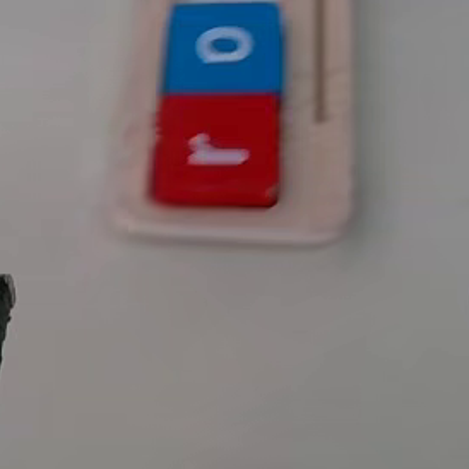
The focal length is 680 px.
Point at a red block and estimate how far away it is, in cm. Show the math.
Position in the image: (214, 156)
Endpoints: (154, 150), (278, 150)
Size in pixels = 278 - 154 = 124 px
Physical size ≈ 3.1 cm
Distance = focal length × physical size / size in pixels = 680 × 3.1 / 124 = 17.0 cm
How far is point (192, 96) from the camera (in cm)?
17.9
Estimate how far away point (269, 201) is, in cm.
16.4
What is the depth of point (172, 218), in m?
0.167
